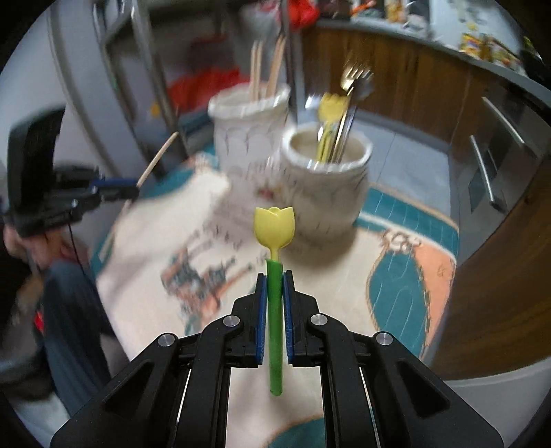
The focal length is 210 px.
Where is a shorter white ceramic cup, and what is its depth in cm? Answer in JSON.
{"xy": [325, 183], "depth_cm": 16.2}
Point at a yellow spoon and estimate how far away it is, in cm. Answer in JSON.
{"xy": [332, 107], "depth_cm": 16.9}
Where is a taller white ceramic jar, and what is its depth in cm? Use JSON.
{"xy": [250, 128], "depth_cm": 16.9}
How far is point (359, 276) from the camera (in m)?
0.200
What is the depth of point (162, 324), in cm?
18.2
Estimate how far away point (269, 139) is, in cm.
17.7
